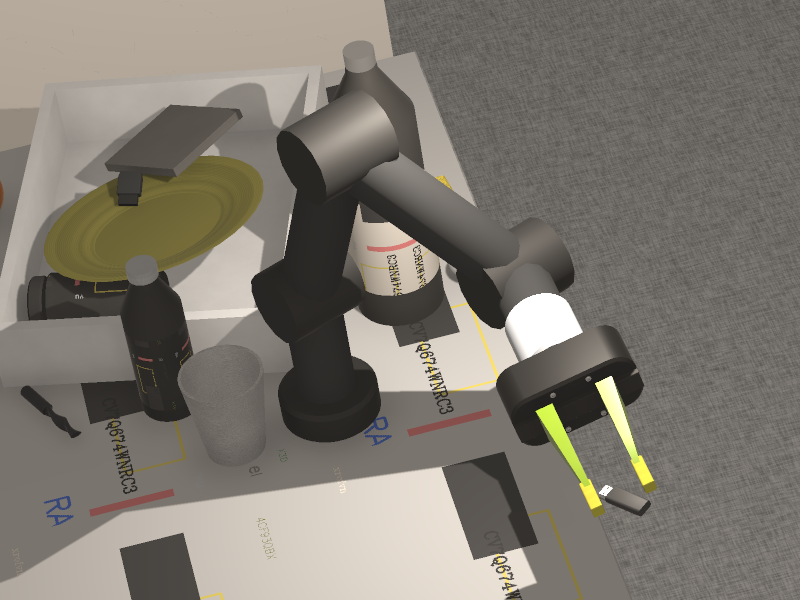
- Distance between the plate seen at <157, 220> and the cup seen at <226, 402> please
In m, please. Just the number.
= 0.3
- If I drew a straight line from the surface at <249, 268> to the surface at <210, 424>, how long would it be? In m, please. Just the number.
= 0.3
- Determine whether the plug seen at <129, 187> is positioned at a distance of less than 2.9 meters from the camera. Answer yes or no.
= No
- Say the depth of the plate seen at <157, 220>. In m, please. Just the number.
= 3.5
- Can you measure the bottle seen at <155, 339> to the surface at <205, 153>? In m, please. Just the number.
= 0.4
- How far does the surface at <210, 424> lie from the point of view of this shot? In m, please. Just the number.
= 3.3
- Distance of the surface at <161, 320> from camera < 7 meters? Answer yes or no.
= Yes
